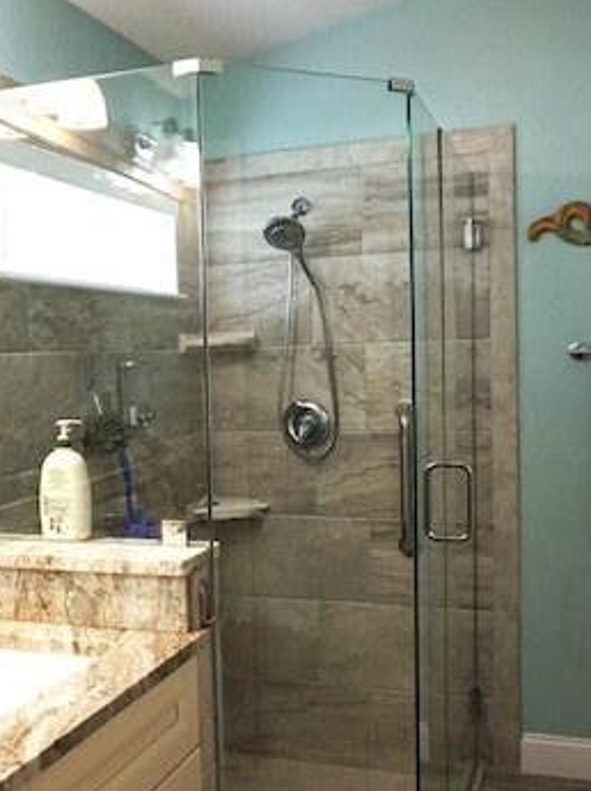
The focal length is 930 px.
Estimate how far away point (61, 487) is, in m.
2.127
